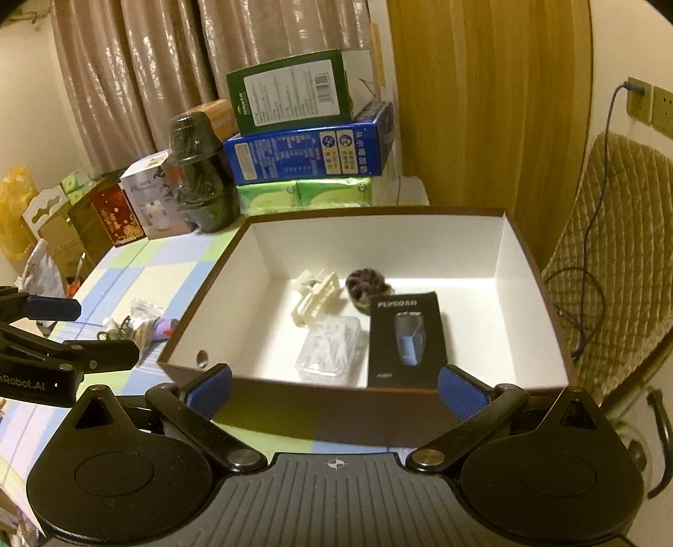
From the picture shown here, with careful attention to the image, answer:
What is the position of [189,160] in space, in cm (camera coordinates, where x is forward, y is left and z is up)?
(48.3, 25.9, 23.4)

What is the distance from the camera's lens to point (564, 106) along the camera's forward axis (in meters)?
0.480

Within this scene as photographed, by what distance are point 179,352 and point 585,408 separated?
0.290m

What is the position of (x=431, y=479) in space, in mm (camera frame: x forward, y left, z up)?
(50, -18, -35)

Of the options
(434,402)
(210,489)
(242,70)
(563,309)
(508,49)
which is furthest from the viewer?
(563,309)

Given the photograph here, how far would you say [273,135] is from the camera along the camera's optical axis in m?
0.457

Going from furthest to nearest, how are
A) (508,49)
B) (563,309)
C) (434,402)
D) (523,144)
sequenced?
(563,309) > (523,144) > (508,49) > (434,402)

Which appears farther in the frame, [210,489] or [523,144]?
[523,144]

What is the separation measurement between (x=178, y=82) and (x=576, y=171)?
1.640 meters

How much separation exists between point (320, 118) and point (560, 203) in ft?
2.140

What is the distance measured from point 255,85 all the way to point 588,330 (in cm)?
79.2

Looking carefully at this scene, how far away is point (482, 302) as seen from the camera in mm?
370

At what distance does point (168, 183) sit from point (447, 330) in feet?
1.879

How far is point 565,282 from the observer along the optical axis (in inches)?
23.97

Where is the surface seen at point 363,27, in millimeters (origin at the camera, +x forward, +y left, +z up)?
(964, -116, 1092)

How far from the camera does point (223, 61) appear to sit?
1111 millimetres

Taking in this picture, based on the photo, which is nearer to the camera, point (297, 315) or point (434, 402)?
point (434, 402)

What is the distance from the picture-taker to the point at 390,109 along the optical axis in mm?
532

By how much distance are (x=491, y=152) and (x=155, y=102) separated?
155.0 centimetres

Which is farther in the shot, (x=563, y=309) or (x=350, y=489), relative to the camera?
(x=563, y=309)

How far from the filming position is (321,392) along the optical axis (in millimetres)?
203

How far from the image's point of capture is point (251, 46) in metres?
1.065

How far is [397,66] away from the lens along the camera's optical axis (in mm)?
499
